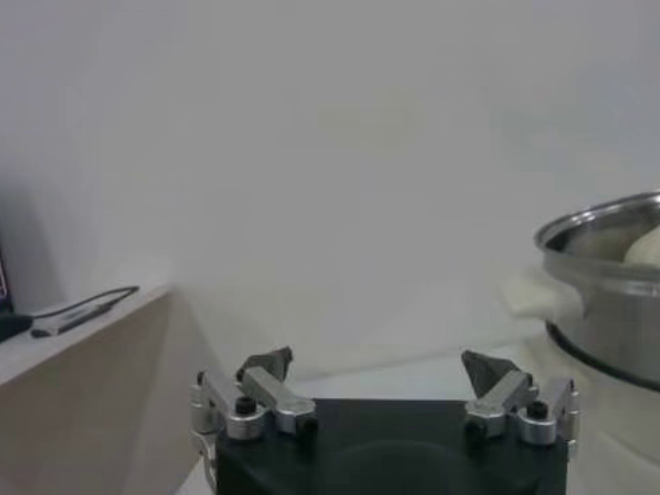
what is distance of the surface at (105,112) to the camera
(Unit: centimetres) Roughly 72.2 cm
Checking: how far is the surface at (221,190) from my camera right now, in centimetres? Roughly 70.8 cm
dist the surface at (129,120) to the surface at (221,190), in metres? Roughly 0.181 m
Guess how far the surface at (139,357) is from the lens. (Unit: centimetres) Roughly 78.8 cm
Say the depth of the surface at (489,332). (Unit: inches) Roughly 26.3 in
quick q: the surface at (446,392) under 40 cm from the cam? No
